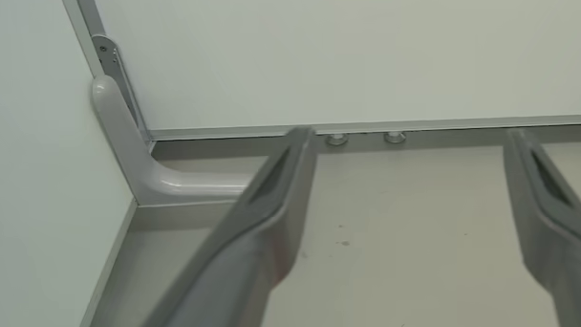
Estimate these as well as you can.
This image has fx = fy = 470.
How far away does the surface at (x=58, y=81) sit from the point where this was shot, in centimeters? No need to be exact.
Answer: 49 cm from the camera.
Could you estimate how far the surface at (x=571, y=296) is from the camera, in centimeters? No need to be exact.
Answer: I'd estimate 7 cm.
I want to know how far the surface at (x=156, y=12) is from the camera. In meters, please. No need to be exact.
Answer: Somewhere near 0.62 m.
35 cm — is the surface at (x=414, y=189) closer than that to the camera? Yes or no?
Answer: no
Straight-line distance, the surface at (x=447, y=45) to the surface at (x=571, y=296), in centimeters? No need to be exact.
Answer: Looks like 62 cm.
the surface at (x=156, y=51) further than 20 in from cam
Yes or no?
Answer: yes
